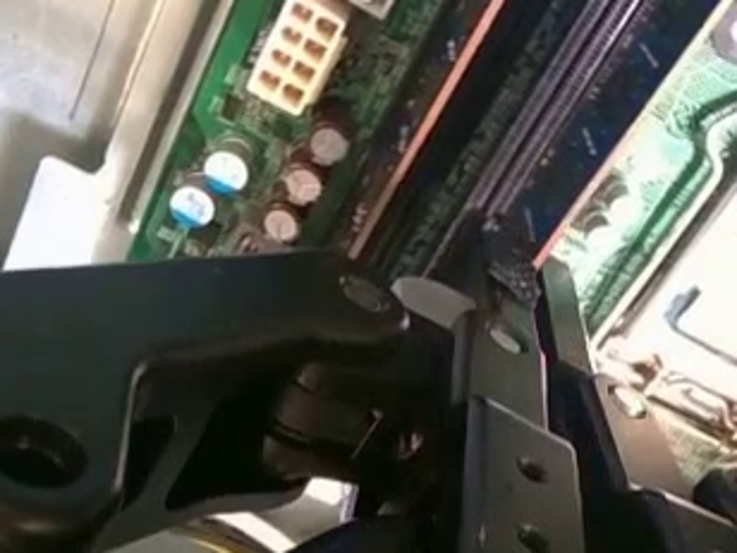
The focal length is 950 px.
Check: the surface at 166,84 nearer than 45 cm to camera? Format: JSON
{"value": true}
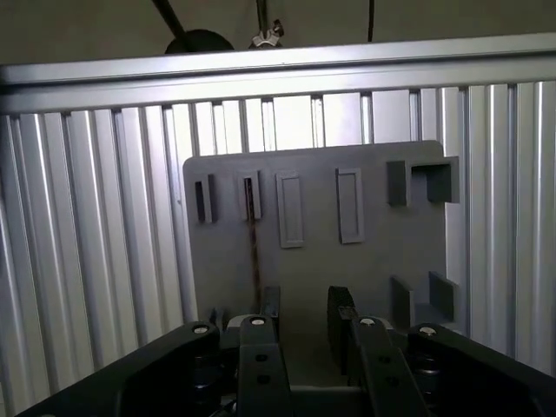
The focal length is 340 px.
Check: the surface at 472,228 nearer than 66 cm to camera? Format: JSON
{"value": true}
